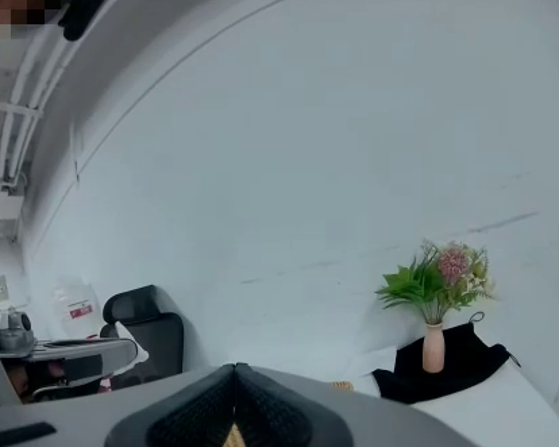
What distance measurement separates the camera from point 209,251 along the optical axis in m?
0.732

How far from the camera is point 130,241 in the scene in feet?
2.924

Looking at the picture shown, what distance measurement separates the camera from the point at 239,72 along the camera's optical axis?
74.4 centimetres

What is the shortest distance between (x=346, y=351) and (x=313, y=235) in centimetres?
37.6

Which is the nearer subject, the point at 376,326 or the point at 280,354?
the point at 376,326

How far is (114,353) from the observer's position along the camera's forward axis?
0.397ft

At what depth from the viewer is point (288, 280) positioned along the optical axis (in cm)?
63.5

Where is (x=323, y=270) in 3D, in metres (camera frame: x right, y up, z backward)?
(0.134, -0.138, -0.606)

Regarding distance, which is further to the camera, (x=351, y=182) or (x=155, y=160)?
(x=155, y=160)

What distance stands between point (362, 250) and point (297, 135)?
0.404 meters

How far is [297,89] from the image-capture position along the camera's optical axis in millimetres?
670

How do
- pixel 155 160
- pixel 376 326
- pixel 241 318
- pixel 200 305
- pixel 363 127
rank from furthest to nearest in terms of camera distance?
pixel 155 160 > pixel 200 305 > pixel 241 318 > pixel 363 127 > pixel 376 326

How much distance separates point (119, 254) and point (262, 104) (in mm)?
1045

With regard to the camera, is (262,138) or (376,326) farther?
(262,138)

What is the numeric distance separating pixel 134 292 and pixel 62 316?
0.760 meters

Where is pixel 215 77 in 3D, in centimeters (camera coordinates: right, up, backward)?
(-24.3, 63.4, -77.9)

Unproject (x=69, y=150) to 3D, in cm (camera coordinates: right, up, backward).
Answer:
(-180.1, 76.7, -123.9)

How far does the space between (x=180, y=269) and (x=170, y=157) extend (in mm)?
503

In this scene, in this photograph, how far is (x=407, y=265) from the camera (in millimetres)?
539

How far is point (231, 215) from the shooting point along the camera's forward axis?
2.337 ft

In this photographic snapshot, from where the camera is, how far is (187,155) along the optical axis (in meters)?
0.796

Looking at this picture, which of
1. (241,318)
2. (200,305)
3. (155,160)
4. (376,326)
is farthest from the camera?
(155,160)

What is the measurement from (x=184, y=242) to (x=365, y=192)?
0.678 metres
